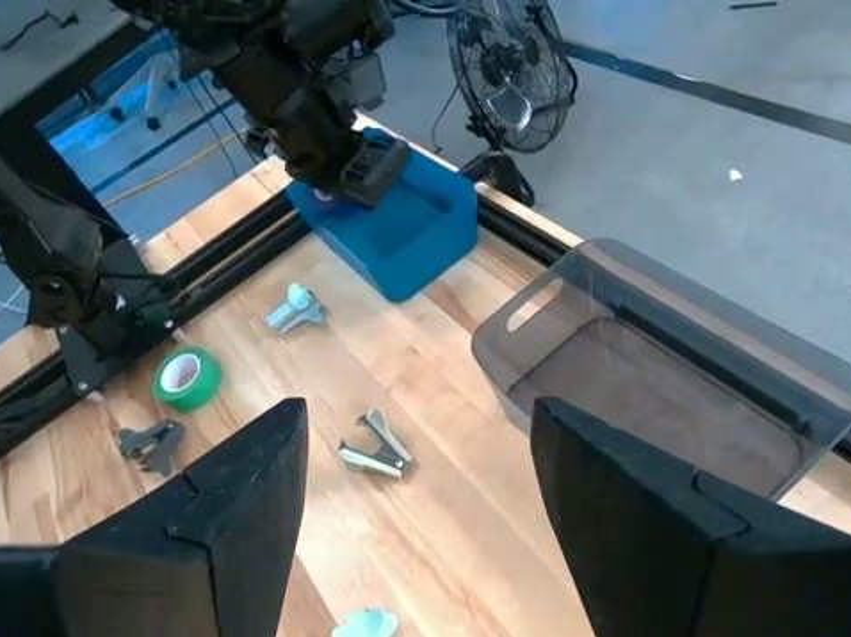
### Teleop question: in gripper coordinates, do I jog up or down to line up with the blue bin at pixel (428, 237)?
down

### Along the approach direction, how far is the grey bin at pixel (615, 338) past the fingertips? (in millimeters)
roughly 333 mm

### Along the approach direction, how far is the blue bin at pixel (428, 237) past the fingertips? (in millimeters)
roughly 419 mm

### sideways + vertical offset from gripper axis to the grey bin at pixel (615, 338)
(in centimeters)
right: 18.1 cm and down: 11.8 cm

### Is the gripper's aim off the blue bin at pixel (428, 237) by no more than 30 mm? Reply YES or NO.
NO

